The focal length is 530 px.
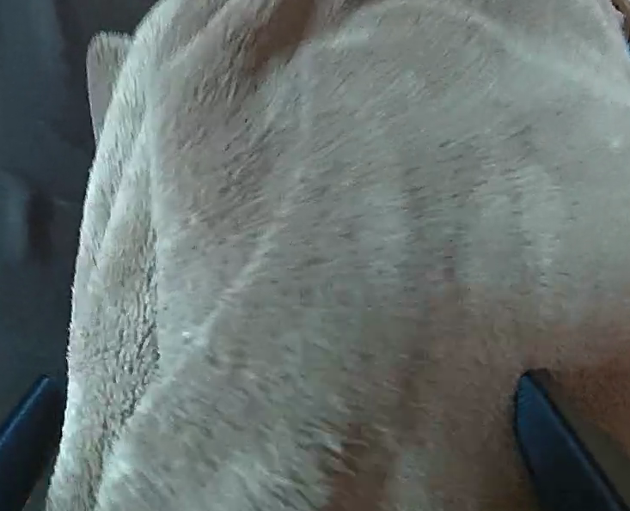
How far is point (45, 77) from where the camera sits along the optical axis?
15.9 cm

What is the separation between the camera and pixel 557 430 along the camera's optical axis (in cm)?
8.5

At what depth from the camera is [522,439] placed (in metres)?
0.097

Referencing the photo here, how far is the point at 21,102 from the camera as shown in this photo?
0.150 m

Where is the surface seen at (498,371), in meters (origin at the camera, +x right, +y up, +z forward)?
(0.038, -0.024, 0.101)

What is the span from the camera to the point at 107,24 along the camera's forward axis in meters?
0.184

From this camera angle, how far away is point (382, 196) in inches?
4.30

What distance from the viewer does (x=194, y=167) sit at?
112mm

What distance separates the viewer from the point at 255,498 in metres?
0.081

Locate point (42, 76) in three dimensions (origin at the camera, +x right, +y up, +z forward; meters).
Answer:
(-0.095, 0.062, 0.159)

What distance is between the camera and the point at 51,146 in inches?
5.92
